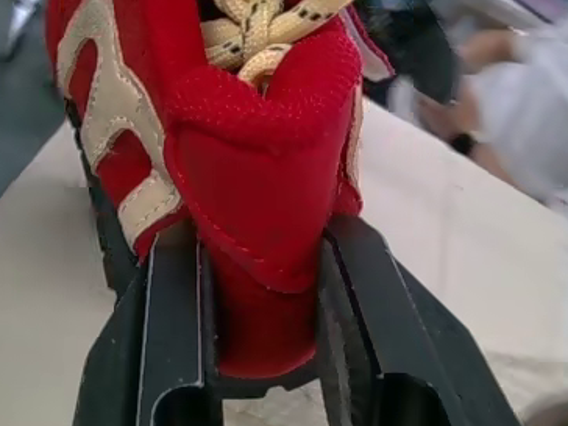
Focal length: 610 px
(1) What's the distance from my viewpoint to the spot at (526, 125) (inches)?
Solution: 40.3 in.
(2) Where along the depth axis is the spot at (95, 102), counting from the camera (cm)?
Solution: 10.9 cm.
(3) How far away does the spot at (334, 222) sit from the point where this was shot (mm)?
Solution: 87 mm.
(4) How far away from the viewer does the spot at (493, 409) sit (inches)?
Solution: 2.5 in.
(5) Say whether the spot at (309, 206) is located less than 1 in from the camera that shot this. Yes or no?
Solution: No.
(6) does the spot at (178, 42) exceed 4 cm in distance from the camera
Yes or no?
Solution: Yes.
